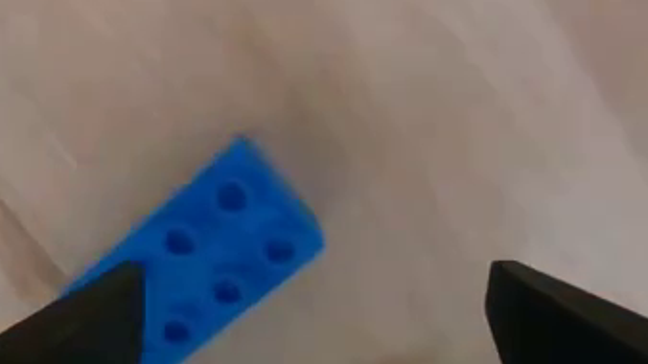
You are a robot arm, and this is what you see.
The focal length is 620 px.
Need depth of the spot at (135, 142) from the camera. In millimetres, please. 162 mm
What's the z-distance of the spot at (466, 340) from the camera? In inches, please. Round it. 7 in
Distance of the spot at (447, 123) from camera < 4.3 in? no
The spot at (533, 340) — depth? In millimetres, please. 94 mm
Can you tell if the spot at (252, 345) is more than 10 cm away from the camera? yes
